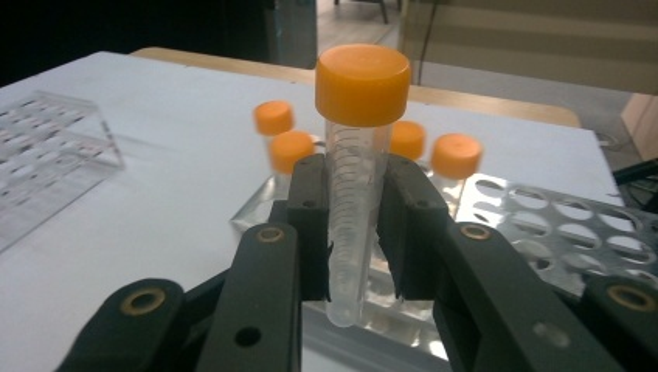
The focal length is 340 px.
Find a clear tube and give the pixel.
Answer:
(354, 194)

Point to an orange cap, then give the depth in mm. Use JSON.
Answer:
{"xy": [362, 84], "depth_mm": 58}

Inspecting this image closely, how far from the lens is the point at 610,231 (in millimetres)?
183

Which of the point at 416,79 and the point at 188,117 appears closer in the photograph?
the point at 188,117

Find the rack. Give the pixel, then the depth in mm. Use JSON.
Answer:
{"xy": [559, 223], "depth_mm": 187}

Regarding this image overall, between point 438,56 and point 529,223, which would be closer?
point 529,223

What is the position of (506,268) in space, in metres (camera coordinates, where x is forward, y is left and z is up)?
(0.061, -0.033, -0.015)

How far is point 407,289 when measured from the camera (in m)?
0.080

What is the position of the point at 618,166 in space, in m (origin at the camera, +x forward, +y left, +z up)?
(1.457, -1.262, 0.084)

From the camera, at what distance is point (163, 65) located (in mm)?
572

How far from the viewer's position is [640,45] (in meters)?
1.197

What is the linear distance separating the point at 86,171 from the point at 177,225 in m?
0.138

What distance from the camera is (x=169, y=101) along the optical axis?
467mm

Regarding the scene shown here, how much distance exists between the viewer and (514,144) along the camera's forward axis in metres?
0.381

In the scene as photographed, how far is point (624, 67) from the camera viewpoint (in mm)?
1247

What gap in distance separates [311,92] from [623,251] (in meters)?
0.400

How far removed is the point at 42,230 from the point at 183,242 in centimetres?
12.6

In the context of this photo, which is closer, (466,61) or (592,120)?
(466,61)

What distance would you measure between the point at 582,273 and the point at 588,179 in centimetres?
22.6

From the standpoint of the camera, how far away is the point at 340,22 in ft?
10.914
